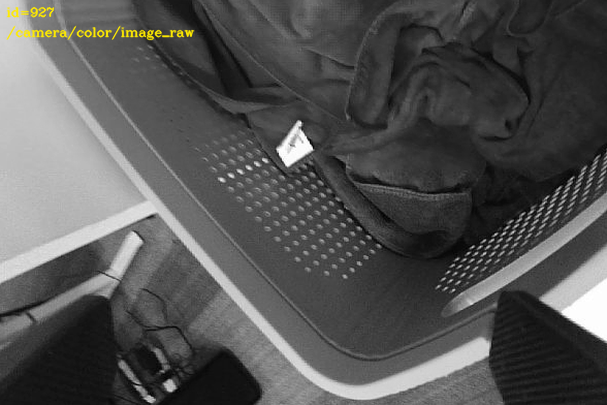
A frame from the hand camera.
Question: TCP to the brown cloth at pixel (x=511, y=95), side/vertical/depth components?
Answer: right by 0.140 meters, up by 0.015 meters and forward by 0.234 meters

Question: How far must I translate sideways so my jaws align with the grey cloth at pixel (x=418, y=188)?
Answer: right by 0.087 meters

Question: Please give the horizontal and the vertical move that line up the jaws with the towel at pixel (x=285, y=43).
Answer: left by 0.009 meters and up by 0.044 meters

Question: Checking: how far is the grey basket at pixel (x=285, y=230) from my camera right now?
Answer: 0.367 meters

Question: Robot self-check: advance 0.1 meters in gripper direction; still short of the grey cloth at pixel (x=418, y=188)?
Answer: yes

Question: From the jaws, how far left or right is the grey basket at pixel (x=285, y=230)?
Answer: left by 0.009 meters

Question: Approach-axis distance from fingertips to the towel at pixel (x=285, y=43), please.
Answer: 0.293 meters

